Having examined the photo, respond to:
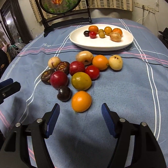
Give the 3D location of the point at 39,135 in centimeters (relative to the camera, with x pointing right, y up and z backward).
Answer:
(-3.7, -4.4, -4.9)

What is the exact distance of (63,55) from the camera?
0.855ft

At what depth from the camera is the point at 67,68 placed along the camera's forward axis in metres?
0.198

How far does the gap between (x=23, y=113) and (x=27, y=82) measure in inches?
4.29

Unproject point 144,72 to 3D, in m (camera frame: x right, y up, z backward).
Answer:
(0.161, 0.030, -0.164)

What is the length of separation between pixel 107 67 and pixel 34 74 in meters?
0.223

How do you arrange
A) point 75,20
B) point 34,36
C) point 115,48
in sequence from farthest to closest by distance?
point 34,36 > point 75,20 > point 115,48

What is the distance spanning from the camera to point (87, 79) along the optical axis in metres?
0.152

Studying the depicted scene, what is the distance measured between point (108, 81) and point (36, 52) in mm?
356

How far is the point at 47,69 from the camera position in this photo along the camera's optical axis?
237 millimetres

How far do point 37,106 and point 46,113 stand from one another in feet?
0.350

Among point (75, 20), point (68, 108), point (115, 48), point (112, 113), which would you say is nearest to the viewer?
point (112, 113)

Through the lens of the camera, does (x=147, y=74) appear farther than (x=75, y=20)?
No

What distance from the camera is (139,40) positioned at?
0.243 meters

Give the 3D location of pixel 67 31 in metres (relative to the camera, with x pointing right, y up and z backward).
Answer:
(-0.100, 0.324, -0.401)

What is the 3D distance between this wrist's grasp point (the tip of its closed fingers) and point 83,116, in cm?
2.5

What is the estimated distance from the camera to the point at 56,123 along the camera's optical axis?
13.6 centimetres

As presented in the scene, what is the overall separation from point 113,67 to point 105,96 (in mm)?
72

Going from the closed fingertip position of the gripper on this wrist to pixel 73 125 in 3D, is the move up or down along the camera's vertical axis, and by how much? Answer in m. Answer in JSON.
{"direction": "down", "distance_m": 0.039}

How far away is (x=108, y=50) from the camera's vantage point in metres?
0.212

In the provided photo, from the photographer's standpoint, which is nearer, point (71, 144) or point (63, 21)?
point (71, 144)

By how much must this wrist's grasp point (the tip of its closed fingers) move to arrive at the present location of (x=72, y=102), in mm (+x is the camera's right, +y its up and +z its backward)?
(-16, 5, -6)

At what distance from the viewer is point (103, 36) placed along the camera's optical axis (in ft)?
0.894

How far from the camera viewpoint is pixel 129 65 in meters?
0.186

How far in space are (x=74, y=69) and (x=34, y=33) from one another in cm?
169.3

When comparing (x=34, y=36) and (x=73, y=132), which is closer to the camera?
(x=73, y=132)

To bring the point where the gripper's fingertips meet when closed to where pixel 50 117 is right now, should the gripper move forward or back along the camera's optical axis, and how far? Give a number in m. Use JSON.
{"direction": "back", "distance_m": 0.051}
